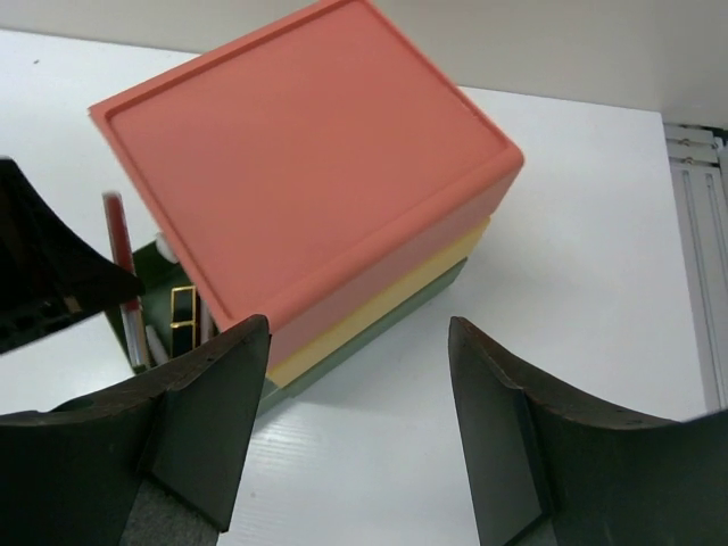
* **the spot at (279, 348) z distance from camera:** 25 cm
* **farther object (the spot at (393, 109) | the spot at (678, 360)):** the spot at (678, 360)
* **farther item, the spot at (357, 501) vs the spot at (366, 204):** the spot at (357, 501)
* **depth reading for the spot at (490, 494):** 9 cm
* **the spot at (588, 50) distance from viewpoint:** 50 cm
